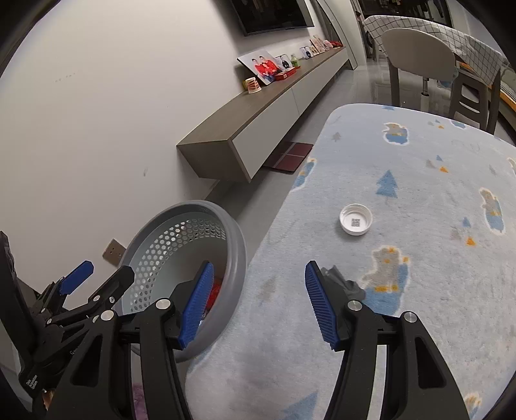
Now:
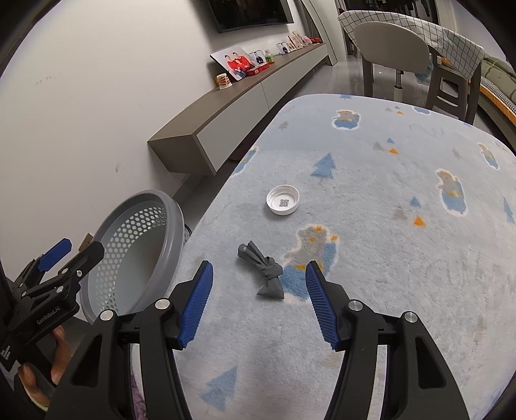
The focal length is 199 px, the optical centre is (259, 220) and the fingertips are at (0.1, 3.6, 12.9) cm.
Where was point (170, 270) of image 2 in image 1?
[236, 293]
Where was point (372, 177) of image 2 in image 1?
[430, 196]
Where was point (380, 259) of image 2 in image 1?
[443, 278]
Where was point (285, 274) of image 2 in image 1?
[366, 297]
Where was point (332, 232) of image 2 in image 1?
[403, 253]
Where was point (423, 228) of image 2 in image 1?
[474, 247]
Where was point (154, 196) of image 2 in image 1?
[202, 208]
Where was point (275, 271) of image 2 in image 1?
[360, 296]
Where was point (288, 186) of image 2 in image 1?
[359, 205]
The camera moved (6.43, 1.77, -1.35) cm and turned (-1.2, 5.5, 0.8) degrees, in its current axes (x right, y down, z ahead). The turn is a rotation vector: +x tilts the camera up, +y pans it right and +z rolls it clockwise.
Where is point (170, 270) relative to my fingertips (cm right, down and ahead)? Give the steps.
In image 1: (236, 293)
Lens distortion: too large to triangulate
Depth by eye ≈ 22.0 cm
Right of the camera ≈ -10.8 cm
Down from the camera ≈ 6.1 cm
Offset = (right, down, depth) - fingertips = (-10.8, 6.1, 22.0) - (0.1, 3.6, 12.9) = (-10.9, 2.5, 9.1) cm
If I closed now, would that point be between the fingertips? no
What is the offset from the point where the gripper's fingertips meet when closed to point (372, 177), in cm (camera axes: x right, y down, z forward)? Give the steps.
In image 1: (430, 196)
Lens distortion: too large to triangulate
Depth by eye ≈ 23.1 cm
Right of the camera ≈ 15.2 cm
Down from the camera ≈ -5.8 cm
Offset = (right, down, depth) - fingertips = (15.2, -5.8, 23.1) - (0.1, 3.6, 12.9) = (15.1, -9.4, 10.2) cm
If I closed now, would that point be between the fingertips? no
